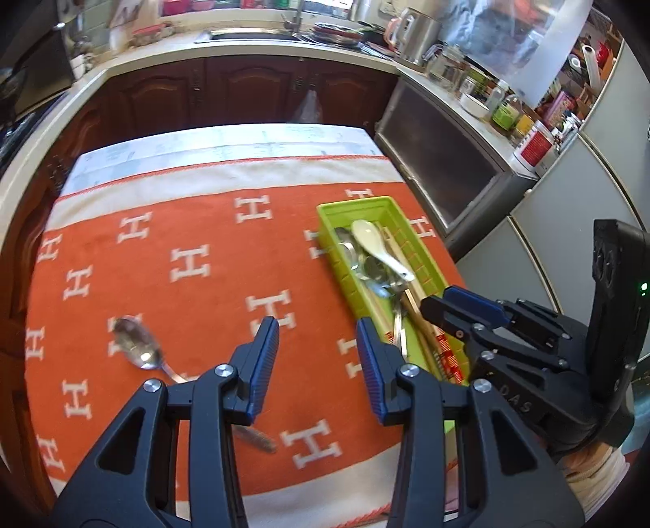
how far is pixel (485, 431) from pixel (232, 85) in real life
about 0.963m

how far is pixel (389, 368) from pixel (293, 364) in real life
about 0.182m

how far is pixel (344, 282) from pixel (401, 407) in real life
about 0.219m

distance from camera to pixel (293, 364)?
about 0.240m

Can you tell how far pixel (360, 458) is from the camera?
about 0.195m

How much more distant than pixel (389, 368) is pixel (232, 85)?
about 0.598m

Between pixel (344, 282) and pixel (485, 431), what's closest to the camera?
pixel (485, 431)

Can you tell how far pixel (401, 407) is from the camera?
about 0.066m

